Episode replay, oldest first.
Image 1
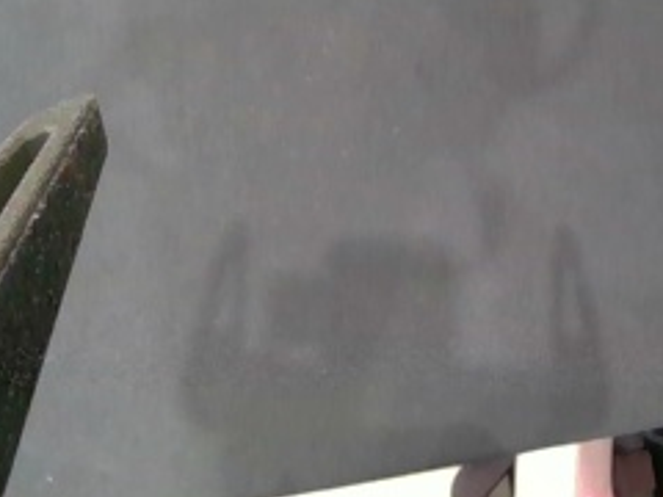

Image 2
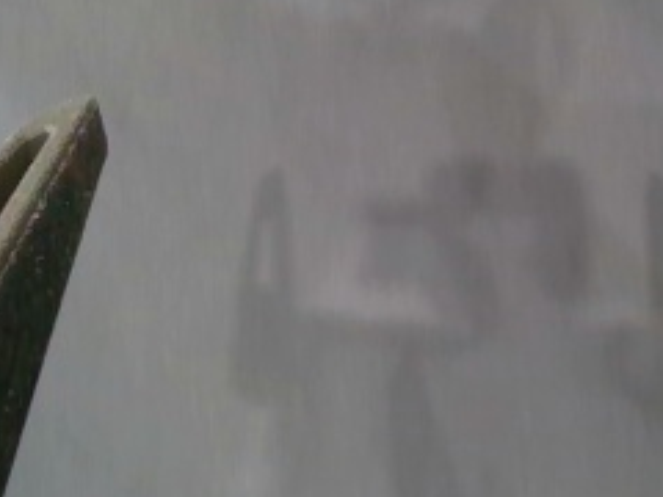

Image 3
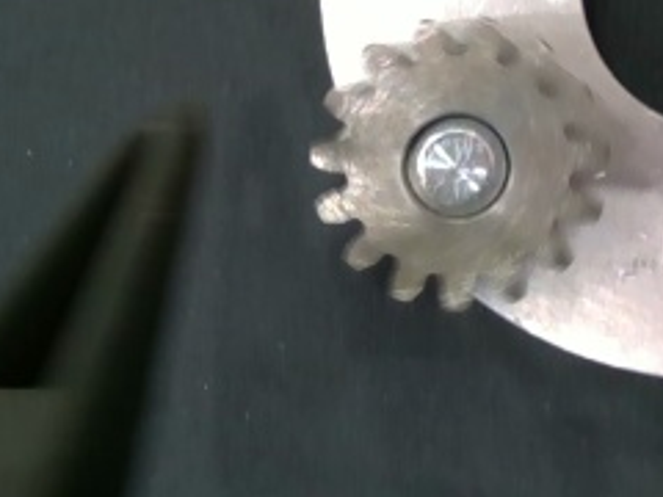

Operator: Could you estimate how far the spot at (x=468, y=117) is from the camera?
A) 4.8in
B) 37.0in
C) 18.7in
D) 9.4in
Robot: A)
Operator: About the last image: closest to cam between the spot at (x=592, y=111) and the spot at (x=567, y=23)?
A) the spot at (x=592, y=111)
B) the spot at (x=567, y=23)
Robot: A)
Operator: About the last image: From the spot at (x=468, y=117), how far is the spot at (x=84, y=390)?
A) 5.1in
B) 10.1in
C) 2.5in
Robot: C)
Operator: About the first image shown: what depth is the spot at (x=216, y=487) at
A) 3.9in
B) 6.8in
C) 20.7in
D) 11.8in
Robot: D)
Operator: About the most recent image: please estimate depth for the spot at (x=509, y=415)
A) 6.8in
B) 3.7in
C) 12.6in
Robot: A)
